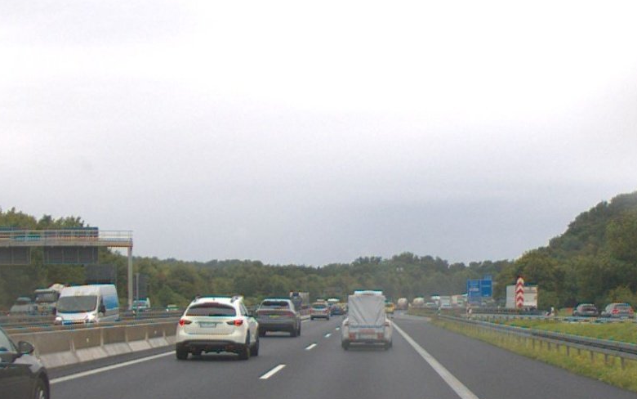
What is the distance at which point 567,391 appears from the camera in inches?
938

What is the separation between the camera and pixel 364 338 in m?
43.8

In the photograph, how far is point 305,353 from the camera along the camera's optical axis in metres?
39.9

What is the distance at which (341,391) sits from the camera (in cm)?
2330

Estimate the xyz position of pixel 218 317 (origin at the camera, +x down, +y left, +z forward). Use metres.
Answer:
(2.97, 2.63, 34.83)

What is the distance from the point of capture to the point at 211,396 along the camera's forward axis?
21767 mm

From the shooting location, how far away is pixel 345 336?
1741 inches

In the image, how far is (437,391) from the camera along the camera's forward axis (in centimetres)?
2326

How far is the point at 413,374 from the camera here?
28852 millimetres

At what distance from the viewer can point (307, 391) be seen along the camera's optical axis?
23.3m
